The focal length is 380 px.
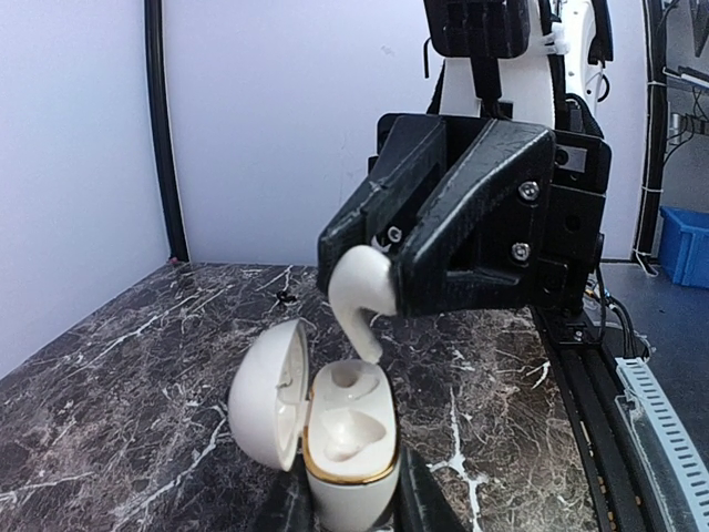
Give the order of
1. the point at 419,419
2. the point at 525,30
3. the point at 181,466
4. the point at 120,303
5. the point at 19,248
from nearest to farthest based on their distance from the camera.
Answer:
the point at 525,30 → the point at 181,466 → the point at 419,419 → the point at 19,248 → the point at 120,303

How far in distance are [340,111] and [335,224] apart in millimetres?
638

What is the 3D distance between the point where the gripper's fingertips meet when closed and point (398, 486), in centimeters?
1.8

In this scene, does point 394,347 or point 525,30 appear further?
point 394,347

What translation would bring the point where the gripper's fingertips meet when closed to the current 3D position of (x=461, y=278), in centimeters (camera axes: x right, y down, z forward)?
(2.9, -5.1, 0.7)

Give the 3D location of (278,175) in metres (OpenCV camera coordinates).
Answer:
(-0.134, -0.185, 0.741)

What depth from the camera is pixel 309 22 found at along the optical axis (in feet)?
2.00

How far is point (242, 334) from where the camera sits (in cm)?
49.2

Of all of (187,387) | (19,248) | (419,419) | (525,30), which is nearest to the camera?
(525,30)

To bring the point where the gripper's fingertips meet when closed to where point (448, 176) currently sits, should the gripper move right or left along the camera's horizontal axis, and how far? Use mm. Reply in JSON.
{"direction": "right", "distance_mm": 24}

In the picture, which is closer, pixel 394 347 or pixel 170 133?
pixel 394 347

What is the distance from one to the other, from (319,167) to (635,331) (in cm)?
60.6

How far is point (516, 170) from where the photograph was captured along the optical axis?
9.9cm

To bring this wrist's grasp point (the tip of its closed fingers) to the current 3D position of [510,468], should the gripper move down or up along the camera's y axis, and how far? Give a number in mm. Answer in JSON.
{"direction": "down", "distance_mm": 110}

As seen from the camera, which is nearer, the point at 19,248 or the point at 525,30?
the point at 525,30

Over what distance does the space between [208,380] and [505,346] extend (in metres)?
0.35

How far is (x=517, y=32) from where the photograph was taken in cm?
10.2

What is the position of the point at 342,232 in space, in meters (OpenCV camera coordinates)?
(-0.001, -0.008, 0.090)

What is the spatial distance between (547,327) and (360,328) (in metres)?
0.43

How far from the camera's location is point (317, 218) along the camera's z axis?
0.76 metres

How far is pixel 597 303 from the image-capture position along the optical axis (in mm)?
482

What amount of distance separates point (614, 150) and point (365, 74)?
0.49 m

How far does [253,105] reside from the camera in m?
0.70

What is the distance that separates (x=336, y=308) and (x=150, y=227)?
0.80 m

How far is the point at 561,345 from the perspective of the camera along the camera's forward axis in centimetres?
40.1

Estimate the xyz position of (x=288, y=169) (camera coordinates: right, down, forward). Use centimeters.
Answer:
(-11.3, -19.5, 73.1)

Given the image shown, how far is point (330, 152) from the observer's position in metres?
0.70
